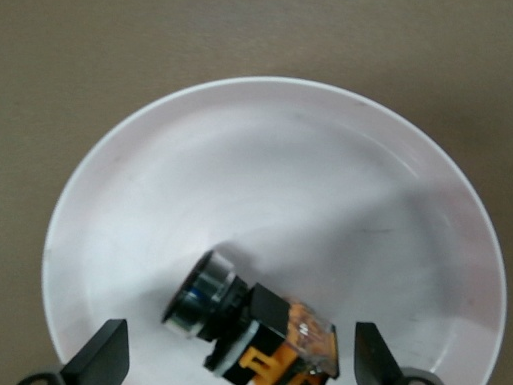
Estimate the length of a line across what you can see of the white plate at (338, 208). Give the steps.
True span ≈ 17.6 cm
Edge pixels: (44, 253), (499, 253)
Apparent span = 499 − 44 = 455 px
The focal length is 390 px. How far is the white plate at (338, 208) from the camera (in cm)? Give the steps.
Depth = focal length × true span ÷ apparent span = 390 × 17.6 ÷ 455 = 15.1 cm
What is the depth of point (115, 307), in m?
0.179
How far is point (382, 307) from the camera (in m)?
0.170
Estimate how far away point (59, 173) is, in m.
0.170
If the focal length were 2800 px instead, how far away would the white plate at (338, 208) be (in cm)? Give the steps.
Depth = focal length × true span ÷ apparent span = 2800 × 17.6 ÷ 455 = 108.3 cm
